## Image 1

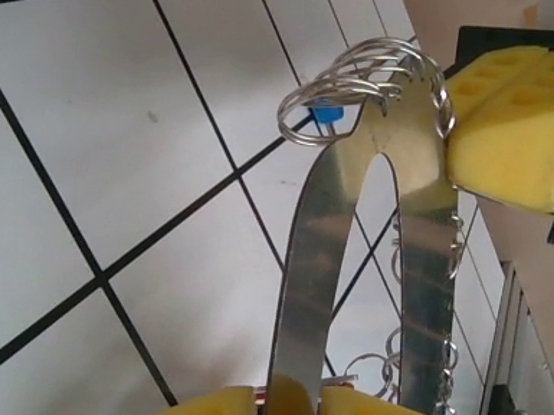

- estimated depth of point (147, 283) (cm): 21.8
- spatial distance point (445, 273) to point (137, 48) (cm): 16.3
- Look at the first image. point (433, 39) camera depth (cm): 64.5
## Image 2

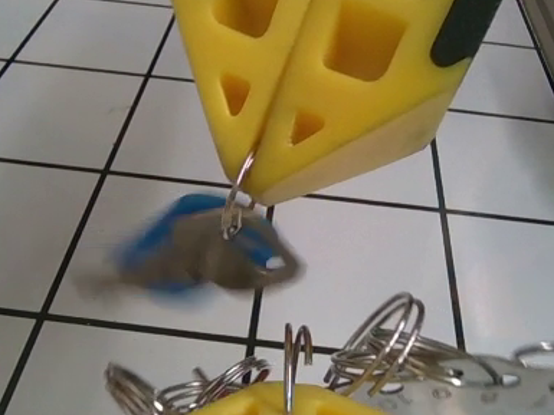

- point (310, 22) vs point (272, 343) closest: point (310, 22)
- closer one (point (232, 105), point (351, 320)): point (232, 105)
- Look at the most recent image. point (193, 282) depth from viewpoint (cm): 28.9
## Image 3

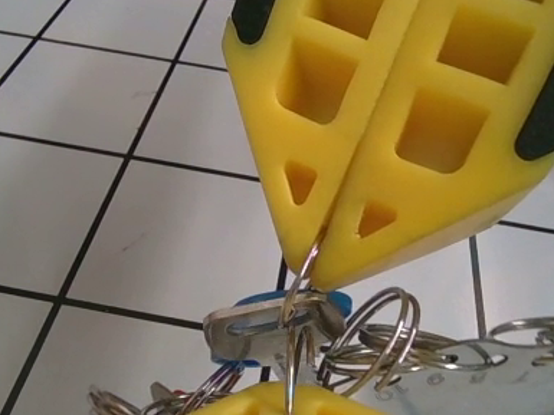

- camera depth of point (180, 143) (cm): 34.3
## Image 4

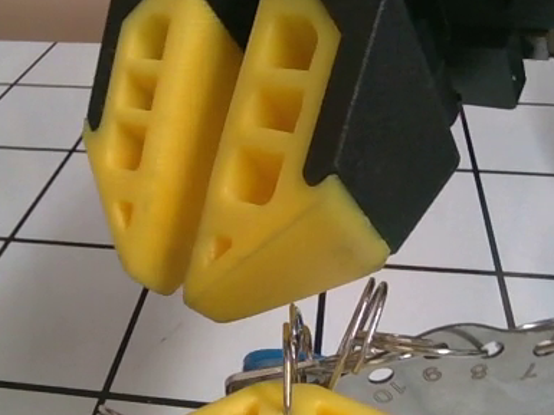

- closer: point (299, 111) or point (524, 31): point (299, 111)
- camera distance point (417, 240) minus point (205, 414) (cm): 27.0
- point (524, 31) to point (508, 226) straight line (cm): 25.6
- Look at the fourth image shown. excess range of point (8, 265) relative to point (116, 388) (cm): 6.8
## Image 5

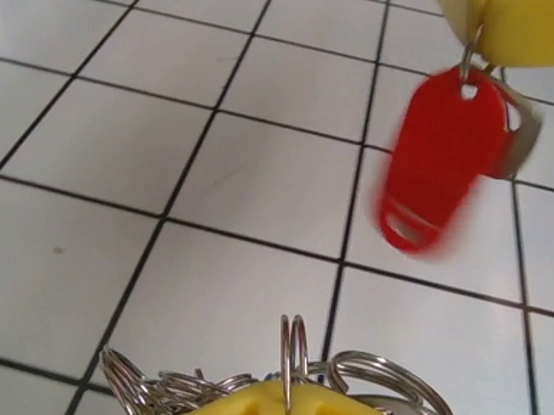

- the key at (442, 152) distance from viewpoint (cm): 12.3
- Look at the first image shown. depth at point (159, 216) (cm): 23.1
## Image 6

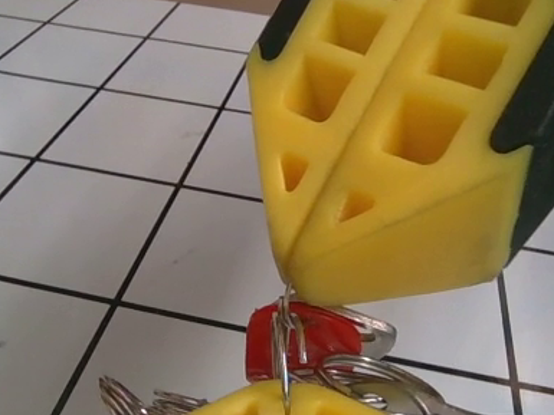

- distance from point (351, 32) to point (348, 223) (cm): 3.6
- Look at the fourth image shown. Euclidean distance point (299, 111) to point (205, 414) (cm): 5.3
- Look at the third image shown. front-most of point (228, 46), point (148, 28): point (228, 46)
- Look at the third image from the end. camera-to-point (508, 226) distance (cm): 35.7
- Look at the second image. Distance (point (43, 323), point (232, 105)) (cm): 21.5
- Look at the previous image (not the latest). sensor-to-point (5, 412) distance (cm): 23.4
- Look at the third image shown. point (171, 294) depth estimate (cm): 27.4
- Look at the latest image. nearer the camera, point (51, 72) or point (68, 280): point (68, 280)
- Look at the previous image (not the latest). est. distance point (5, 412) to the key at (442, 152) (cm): 20.9
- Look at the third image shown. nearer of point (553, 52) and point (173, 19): point (553, 52)
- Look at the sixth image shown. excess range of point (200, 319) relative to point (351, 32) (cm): 18.8
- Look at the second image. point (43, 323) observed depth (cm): 26.7
